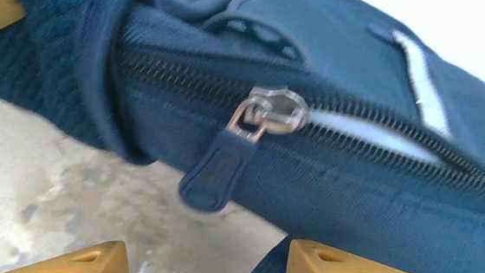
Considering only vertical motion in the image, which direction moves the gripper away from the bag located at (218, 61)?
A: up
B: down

B

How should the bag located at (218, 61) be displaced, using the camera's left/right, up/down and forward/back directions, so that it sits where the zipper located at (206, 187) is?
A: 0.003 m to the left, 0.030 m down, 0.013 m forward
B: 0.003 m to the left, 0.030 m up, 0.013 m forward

A

